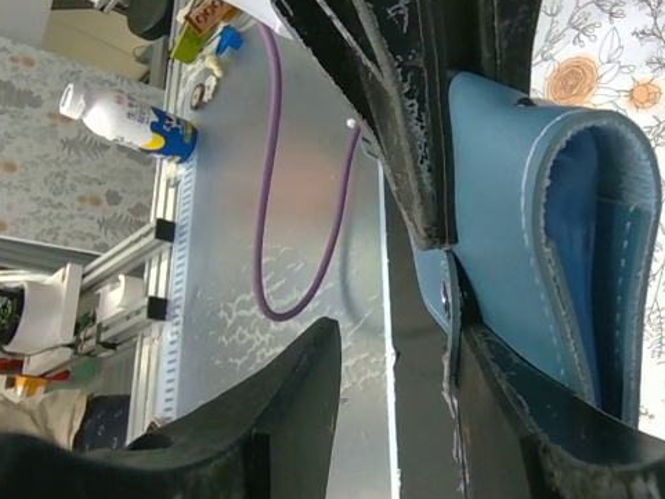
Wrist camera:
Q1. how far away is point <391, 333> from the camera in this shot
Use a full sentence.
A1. Point <391, 333> appears at a camera distance of 46.7 cm.

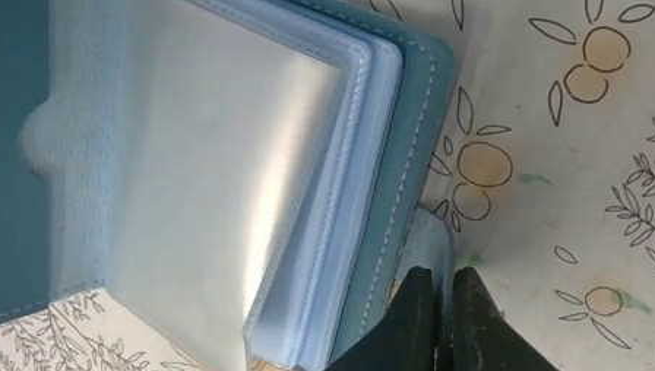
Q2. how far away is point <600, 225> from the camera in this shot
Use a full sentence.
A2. Point <600, 225> appears at a camera distance of 13.4 cm.

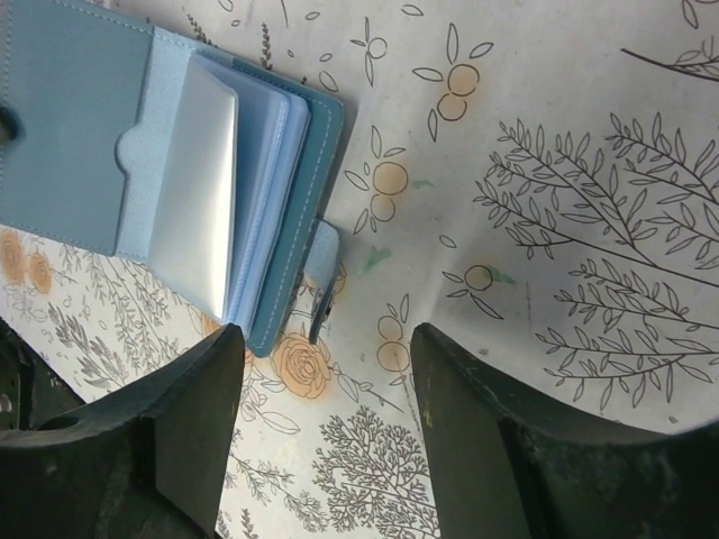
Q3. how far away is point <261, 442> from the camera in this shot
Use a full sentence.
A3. Point <261, 442> appears at a camera distance of 21.2 cm.

